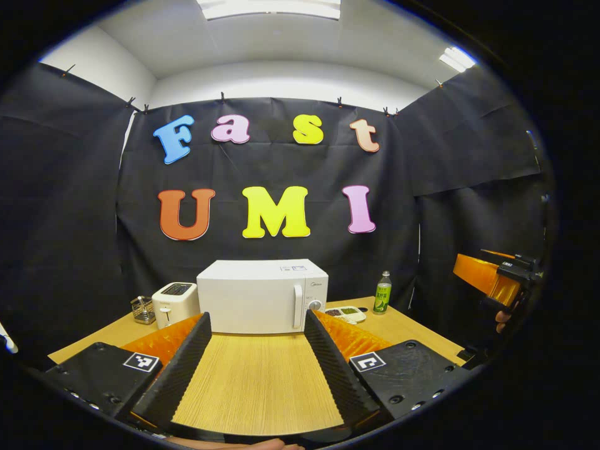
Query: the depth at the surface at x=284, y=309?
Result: 54.7 cm
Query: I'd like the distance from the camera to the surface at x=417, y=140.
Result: 97.9 cm
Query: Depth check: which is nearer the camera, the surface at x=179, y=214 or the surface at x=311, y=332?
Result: the surface at x=311, y=332
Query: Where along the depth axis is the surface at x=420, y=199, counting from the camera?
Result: 102.1 cm
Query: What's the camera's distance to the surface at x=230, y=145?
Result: 95.1 cm
